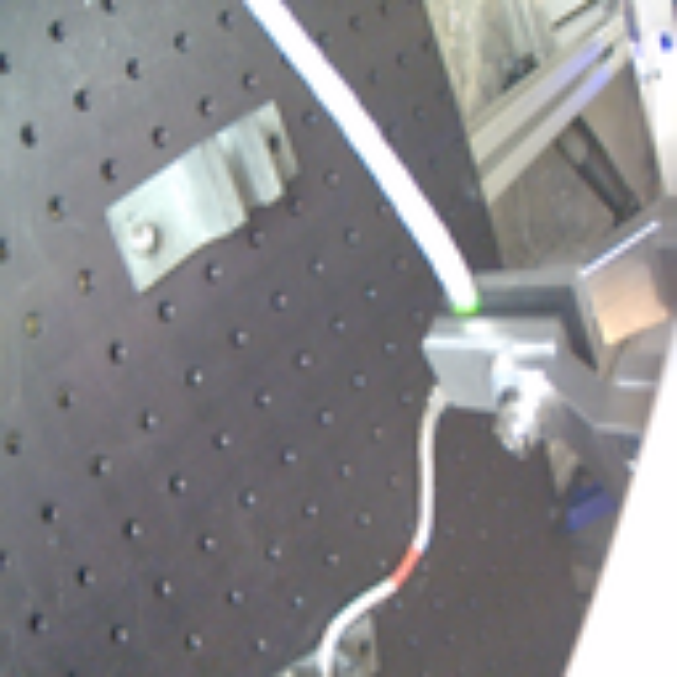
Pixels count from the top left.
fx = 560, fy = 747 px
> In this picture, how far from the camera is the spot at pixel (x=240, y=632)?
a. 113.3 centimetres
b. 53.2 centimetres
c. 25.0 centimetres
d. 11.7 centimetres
c
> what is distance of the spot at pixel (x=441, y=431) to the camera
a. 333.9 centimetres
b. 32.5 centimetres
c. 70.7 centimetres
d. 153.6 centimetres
b
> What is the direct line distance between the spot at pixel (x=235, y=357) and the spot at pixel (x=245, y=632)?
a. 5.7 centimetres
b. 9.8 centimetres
b
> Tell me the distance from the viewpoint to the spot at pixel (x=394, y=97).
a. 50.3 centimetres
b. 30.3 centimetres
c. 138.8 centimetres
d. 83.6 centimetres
b
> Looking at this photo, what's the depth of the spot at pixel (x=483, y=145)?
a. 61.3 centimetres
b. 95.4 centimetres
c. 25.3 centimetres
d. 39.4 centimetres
d
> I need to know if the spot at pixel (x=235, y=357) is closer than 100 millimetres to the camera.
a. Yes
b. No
b
